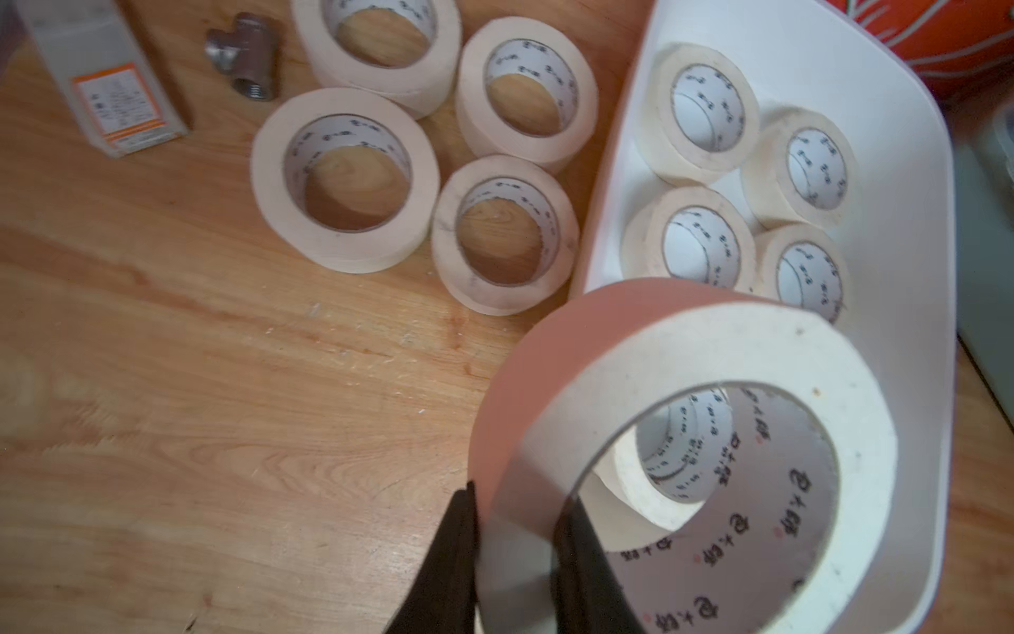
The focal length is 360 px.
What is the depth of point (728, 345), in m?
0.08
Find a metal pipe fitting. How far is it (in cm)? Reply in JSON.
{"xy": [241, 51], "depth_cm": 24.4}
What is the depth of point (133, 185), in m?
0.24
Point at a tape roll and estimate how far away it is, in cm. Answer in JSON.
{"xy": [325, 120], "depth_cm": 24.5}
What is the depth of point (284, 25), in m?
0.28
